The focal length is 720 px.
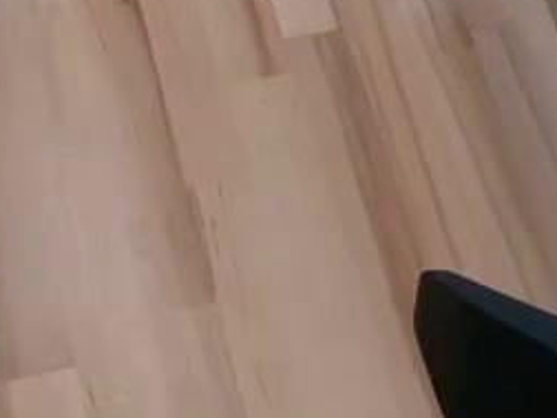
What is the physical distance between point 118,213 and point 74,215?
0.091 ft

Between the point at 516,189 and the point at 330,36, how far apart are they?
16.2 cm

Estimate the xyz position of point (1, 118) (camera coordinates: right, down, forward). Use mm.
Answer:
(-177, -58, 434)

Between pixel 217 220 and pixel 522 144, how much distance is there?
223mm

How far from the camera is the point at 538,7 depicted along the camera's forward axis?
0.565 m

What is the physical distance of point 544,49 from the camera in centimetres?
55.7

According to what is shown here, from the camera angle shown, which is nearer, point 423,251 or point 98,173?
point 98,173

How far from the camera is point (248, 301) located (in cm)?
45.1

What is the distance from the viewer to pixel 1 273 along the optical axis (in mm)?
412

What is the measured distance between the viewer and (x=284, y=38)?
1.650 feet

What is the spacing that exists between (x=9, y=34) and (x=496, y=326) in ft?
1.410

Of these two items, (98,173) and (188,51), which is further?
(188,51)

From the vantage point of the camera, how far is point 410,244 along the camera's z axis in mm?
490

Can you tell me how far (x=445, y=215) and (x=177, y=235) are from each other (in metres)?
0.179

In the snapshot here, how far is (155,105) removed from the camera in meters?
0.465

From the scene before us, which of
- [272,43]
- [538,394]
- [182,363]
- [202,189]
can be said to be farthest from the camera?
[272,43]

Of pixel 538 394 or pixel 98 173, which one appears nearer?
pixel 538 394

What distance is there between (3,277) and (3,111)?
0.107 meters

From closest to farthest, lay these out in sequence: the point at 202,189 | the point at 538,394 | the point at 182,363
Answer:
the point at 538,394
the point at 182,363
the point at 202,189

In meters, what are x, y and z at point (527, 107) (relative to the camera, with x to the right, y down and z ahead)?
(0.170, -0.072, 0.540)

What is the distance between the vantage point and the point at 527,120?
1.763ft

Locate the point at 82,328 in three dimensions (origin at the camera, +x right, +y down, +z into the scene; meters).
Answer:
(-0.117, 0.071, 0.418)

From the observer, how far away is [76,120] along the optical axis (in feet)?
1.468
